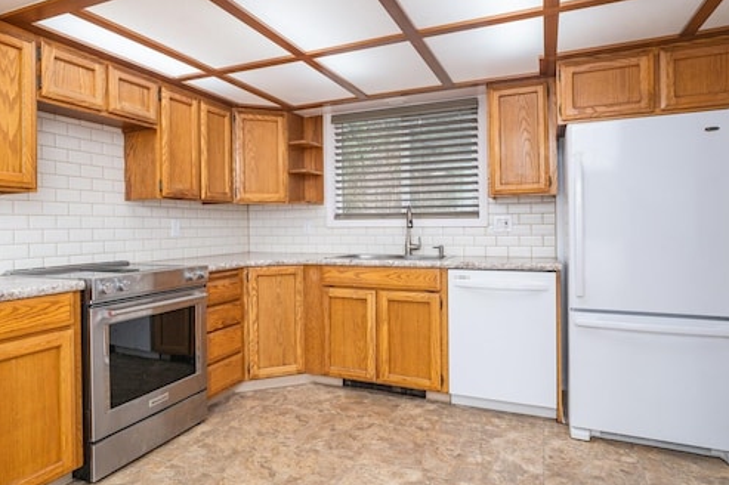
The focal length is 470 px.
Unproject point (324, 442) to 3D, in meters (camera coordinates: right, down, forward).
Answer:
(-0.23, 1.12, 2.59)

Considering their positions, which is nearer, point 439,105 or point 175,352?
point 175,352

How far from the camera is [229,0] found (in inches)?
78.6

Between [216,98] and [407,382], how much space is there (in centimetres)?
252

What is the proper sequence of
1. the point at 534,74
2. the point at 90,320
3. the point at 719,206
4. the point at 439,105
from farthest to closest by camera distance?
the point at 439,105 > the point at 534,74 > the point at 719,206 > the point at 90,320

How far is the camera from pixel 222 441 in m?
2.57

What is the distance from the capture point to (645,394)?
2587 mm

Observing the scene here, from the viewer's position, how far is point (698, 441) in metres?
2.50

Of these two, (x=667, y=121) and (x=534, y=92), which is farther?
(x=534, y=92)

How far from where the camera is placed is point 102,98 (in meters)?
2.52

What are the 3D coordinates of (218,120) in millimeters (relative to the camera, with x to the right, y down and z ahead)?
(-1126, -934, 3499)

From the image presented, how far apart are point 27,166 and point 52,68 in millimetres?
529

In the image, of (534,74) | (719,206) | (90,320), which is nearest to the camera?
(90,320)

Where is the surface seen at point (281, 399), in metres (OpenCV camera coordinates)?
(-0.59, 1.11, 3.24)

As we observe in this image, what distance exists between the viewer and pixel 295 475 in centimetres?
223

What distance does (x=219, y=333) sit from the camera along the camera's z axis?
308 centimetres

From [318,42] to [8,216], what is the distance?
73.6 inches

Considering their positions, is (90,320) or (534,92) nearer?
(90,320)

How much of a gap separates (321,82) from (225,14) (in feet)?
3.66

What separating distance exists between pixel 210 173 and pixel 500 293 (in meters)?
2.21

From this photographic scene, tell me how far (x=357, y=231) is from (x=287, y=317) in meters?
1.03

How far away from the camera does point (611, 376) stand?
8.71 ft

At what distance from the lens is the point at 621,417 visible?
104 inches
